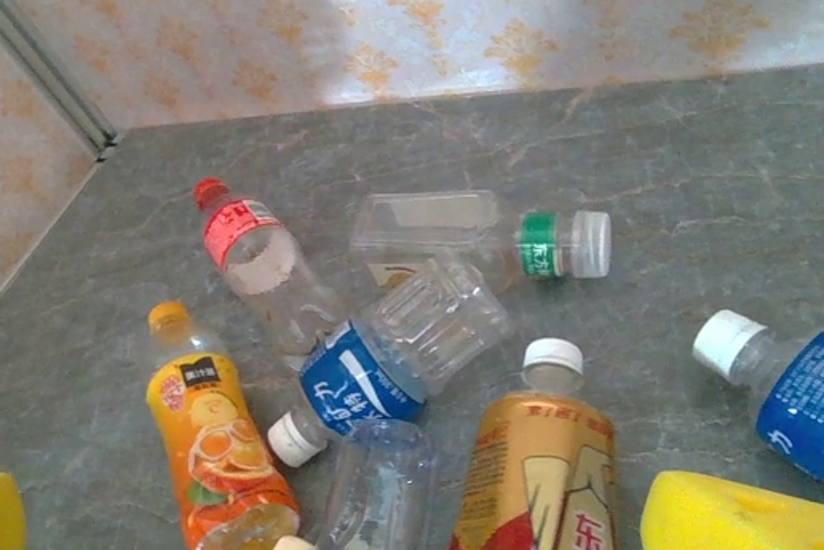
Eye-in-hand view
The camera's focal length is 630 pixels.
Q: After rotating the image 180 degrees, does the plastic bottles at (364, 376) appear to the left of the gold-labelled bottle at (532, 528)?
A: no
Q: Suppose the gripper grabbed at its current spot and missed the gold-labelled bottle at (532, 528); from the camera's view, was the miss to the left or right of the gold-labelled bottle at (532, 528)?
A: left
